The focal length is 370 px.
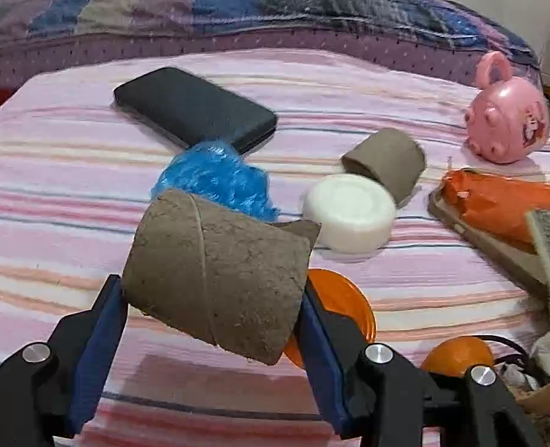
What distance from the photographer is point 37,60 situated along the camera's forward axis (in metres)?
0.760

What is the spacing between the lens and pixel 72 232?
0.208 m

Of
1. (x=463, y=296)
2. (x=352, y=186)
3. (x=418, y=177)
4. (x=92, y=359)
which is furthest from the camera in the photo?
(x=418, y=177)

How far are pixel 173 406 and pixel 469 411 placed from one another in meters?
0.120

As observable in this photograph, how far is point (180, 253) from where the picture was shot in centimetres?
10.5

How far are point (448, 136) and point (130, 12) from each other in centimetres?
80.3

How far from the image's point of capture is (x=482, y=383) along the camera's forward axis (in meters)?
0.071

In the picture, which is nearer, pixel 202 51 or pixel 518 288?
pixel 518 288

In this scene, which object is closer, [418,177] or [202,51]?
[418,177]

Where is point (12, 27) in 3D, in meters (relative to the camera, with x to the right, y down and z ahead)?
(-0.719, -0.551, 0.751)

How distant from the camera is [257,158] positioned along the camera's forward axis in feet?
0.941

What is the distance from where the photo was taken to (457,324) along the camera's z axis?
18.5 centimetres

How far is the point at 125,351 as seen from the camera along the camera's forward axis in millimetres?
158

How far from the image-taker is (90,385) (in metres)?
0.075

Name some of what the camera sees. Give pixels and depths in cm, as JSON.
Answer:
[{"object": "brown cardboard tube", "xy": [206, 254], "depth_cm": 10.6}, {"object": "blue plastic wad", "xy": [212, 181], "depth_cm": 19.4}, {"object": "orange bag", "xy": [502, 205], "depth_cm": 23.6}, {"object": "white round block", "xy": [351, 211], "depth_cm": 22.4}, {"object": "black case", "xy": [193, 112], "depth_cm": 30.4}]

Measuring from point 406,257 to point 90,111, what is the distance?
0.996 ft

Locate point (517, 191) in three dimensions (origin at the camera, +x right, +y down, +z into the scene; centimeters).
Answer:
(19.4, -2.0, 24.9)
